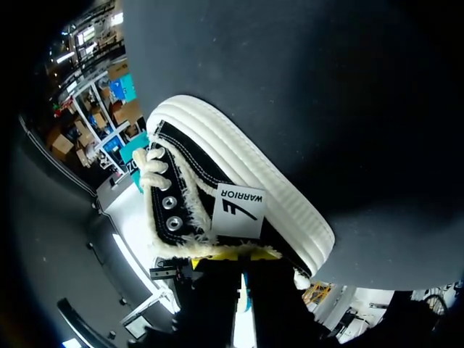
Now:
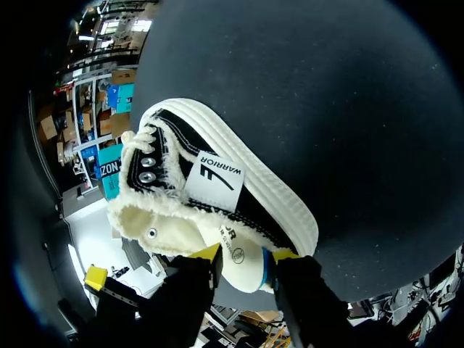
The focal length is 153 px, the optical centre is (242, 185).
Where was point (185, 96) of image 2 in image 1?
[186, 93]
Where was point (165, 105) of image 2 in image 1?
[166, 116]
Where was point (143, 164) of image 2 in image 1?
[166, 207]
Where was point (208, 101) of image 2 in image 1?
[211, 100]
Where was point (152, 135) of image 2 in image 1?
[163, 160]
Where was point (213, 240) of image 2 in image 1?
hidden
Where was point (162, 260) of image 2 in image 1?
hidden
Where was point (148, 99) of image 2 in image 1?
[151, 95]
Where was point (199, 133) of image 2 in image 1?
[211, 155]
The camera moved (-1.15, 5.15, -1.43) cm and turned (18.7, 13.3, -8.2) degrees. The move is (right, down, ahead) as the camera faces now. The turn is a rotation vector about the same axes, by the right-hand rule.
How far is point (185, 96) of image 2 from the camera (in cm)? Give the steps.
Same point in image 1: (186, 93)
Lens distortion: too large to triangulate
Estimated depth ≈ 16.3 cm
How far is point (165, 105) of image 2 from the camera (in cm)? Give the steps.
Same point in image 1: (166, 116)
Lens distortion: too large to triangulate
Estimated depth ≈ 13.8 cm
